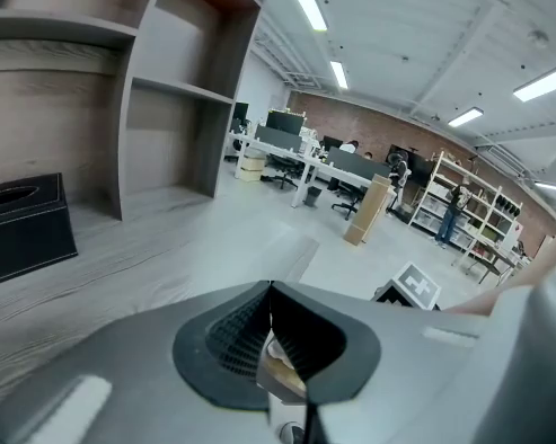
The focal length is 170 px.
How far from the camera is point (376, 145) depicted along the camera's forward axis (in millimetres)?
3875

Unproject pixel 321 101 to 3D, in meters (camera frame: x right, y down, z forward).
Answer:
(1.312, -3.358, 4.060)

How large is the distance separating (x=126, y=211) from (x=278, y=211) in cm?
200.1

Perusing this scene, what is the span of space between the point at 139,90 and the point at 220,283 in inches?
17.18

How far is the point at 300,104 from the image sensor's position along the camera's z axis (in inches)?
170.80

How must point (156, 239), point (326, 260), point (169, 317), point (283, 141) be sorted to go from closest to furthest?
point (169, 317)
point (156, 239)
point (326, 260)
point (283, 141)

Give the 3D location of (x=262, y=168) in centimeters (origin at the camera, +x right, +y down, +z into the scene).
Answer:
(-29.5, -101.5, 310.4)

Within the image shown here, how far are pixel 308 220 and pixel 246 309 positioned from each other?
226.8 centimetres

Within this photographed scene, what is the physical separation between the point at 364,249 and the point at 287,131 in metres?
1.96

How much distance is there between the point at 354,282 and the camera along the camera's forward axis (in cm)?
150.0

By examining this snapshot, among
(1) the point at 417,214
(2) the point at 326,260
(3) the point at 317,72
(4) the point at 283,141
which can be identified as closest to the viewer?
(2) the point at 326,260

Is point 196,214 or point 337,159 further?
point 337,159

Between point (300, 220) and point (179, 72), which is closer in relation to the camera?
point (179, 72)

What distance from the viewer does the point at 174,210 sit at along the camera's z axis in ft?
1.18

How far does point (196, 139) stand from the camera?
0.43 m

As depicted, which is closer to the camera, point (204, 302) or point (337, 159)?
point (204, 302)

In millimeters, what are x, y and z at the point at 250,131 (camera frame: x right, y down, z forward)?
(-445, -1524, 2582)

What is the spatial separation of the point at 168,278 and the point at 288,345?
0.20 meters

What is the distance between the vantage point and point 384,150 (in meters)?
3.83

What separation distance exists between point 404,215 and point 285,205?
3.43 metres

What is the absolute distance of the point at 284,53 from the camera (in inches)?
98.54

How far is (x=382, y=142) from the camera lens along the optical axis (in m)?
3.77

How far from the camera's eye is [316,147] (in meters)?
2.37
